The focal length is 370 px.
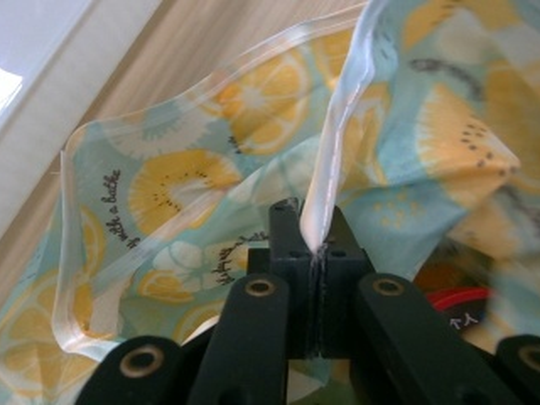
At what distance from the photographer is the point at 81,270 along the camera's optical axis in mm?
163

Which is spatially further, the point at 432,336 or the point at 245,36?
the point at 245,36

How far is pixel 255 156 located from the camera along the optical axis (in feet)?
0.556

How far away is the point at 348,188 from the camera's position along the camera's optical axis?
109 mm

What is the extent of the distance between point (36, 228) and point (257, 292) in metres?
0.187

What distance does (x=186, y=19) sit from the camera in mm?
234

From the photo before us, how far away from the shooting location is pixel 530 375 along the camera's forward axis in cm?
5.1

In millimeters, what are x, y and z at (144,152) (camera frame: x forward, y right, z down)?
(162, -55, -22)

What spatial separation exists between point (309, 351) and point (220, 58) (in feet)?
0.633

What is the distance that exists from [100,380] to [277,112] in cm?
13.6

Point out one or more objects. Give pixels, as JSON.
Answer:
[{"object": "film", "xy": [167, 191]}]

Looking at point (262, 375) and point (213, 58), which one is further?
point (213, 58)

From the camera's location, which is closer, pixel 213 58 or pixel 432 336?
pixel 432 336

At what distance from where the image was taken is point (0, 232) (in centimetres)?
15.9

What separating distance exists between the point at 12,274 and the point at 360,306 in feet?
0.678

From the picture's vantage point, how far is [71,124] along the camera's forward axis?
0.556ft

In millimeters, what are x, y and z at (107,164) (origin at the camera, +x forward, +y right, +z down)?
(156, -70, -16)

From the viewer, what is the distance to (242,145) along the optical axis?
0.558ft
